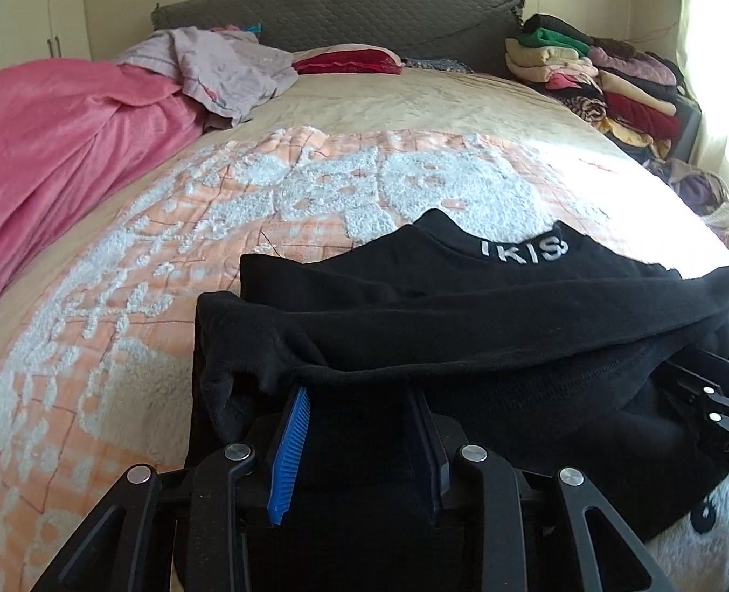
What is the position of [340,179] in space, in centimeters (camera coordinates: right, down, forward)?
(-2.5, -12.8, 34.8)

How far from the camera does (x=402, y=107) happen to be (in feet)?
2.11

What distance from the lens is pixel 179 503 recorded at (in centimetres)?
5.6

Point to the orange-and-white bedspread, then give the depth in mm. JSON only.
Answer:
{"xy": [164, 268], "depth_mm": 238}

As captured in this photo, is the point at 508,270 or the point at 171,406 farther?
the point at 508,270

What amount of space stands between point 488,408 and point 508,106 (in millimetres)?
923

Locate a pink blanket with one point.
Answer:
[30, 172]

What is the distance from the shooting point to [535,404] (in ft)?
0.39

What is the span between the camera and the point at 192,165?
411 millimetres

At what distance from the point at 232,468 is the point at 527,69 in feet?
6.12

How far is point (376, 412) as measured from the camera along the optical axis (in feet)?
0.39

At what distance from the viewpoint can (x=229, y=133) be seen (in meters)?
0.54

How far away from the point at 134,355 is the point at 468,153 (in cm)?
45.0

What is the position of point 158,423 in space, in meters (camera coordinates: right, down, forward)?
(-0.113, 0.069, 0.146)

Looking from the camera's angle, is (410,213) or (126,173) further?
(126,173)

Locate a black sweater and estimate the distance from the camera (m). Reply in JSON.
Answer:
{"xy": [516, 312], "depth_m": 0.141}

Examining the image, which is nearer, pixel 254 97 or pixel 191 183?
pixel 191 183

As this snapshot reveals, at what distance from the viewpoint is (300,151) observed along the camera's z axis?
394 millimetres

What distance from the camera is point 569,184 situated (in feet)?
1.27

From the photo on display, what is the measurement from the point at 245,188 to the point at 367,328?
0.27 metres
